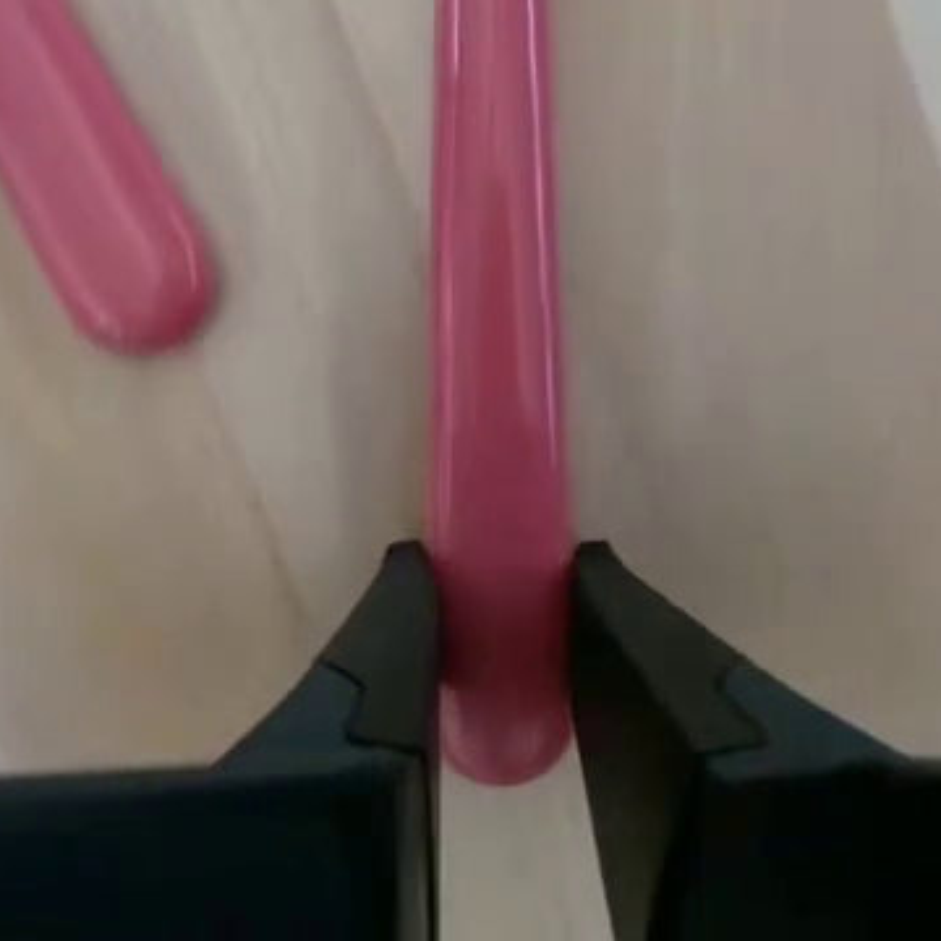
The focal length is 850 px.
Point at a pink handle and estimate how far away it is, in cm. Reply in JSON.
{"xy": [108, 220], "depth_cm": 7.8}
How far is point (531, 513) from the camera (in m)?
0.082
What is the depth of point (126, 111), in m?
0.077
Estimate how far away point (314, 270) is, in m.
0.080
